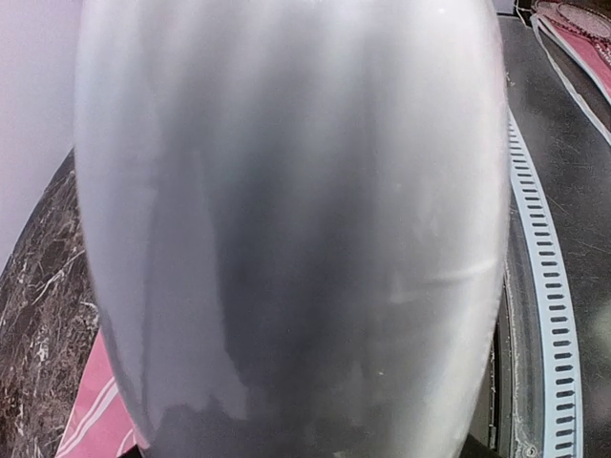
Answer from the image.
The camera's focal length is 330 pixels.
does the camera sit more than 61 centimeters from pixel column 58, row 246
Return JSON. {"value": false}
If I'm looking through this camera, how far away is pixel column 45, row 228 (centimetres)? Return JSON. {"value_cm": 46.2}
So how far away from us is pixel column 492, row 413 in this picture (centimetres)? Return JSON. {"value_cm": 19.4}
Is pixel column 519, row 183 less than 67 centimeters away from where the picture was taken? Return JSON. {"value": true}
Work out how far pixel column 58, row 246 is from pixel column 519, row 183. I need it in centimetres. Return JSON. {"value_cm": 63.5}
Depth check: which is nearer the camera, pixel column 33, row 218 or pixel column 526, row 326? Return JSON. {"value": "pixel column 526, row 326"}
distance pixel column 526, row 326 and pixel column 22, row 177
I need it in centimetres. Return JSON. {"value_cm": 83.2}
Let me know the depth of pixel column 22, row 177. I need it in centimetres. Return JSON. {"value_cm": 50.3}
